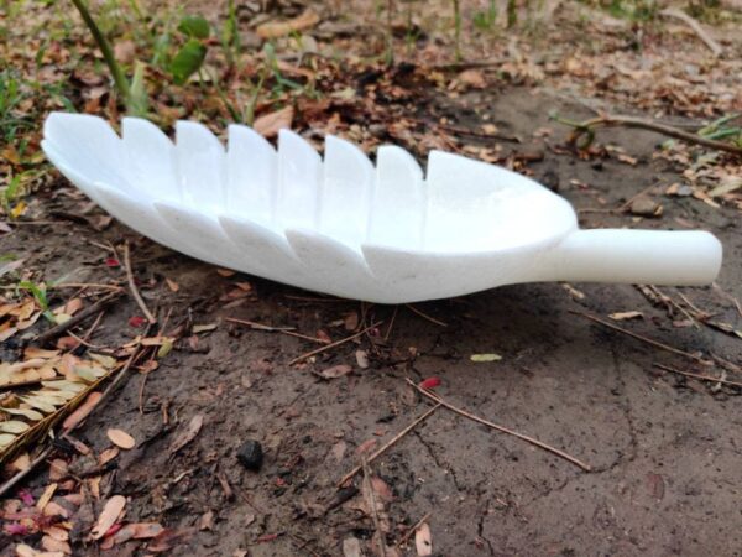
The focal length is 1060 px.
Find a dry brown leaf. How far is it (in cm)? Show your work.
Location: (288, 25)
Opposite edges: (257, 34), (318, 16)
Apparent size = sqrt((318 - 257)^2 + (34 - 16)^2) = 64 px
True size: about 5.7 cm
Depth = focal length * true size / apparent size = 1060 * 5.7 / 64 = 94.4 cm
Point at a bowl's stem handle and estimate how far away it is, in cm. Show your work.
Location: (637, 258)
Opposite edges: (547, 258), (721, 255)
Apparent size = sqrt((721 - 547)^2 + (258 - 255)^2) = 174 px
True size: about 9.0 cm
Depth = focal length * true size / apparent size = 1060 * 9.0 / 174 = 54.8 cm
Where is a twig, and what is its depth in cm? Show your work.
Location: (500, 427)
Opposite edges: (406, 380), (591, 469)
Apparent size = sqrt((591 - 406)^2 + (469 - 380)^2) = 205 px
True size: about 10.0 cm
Depth = focal length * true size / apparent size = 1060 * 10.0 / 205 = 51.7 cm
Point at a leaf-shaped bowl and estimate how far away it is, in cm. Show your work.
Location: (354, 212)
Opposite edges: (52, 162), (715, 271)
Apparent size = sqrt((715 - 52)^2 + (271 - 162)^2) = 672 px
True size: about 37.4 cm
Depth = focal length * true size / apparent size = 1060 * 37.4 / 672 = 59.0 cm
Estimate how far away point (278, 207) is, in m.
0.618
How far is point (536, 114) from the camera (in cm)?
81.9
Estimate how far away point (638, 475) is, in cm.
50.3
